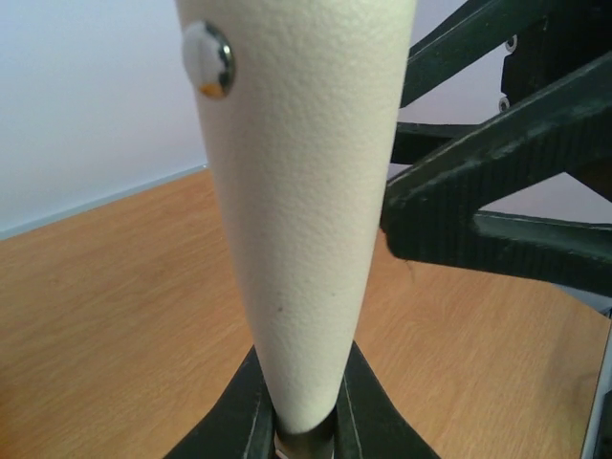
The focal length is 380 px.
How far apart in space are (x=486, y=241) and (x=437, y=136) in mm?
54

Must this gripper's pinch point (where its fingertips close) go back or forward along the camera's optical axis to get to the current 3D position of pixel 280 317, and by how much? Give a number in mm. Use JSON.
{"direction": "back", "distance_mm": 43}

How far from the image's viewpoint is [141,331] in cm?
44.5

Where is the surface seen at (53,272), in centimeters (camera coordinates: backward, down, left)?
(-48.5, 5.9, 32.7)

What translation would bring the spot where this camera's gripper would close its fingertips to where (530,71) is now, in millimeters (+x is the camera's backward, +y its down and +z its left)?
(-13, -79, -66)

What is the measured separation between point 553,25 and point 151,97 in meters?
0.604

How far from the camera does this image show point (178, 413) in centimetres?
38.3

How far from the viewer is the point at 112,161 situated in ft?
1.977

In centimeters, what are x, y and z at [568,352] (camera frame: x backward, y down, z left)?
(-53.8, 18.2, -38.5)

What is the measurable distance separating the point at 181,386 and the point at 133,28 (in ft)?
1.557

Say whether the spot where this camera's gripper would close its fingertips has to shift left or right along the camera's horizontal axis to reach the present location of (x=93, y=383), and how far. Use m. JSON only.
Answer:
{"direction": "left", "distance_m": 0.221}

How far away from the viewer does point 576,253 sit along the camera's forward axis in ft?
0.225

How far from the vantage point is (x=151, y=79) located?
0.579 m

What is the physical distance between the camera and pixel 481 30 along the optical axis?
0.307 ft

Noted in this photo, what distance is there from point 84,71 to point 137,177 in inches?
7.88

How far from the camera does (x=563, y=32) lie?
0.319ft

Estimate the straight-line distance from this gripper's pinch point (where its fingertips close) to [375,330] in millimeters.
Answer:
437

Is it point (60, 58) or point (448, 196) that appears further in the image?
point (60, 58)

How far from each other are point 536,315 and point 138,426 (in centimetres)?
57.7

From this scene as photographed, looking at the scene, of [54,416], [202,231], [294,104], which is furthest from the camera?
[202,231]

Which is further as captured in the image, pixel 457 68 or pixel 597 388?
pixel 597 388

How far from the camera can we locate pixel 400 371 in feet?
1.531

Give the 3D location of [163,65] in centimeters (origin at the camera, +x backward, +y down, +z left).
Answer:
(-57.9, -25.1, 21.8)

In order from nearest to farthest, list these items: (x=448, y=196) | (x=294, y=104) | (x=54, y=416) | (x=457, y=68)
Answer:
(x=294, y=104), (x=448, y=196), (x=457, y=68), (x=54, y=416)

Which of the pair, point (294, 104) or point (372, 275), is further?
point (372, 275)

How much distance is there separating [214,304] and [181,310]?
0.140 feet

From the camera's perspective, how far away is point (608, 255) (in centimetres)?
7.0
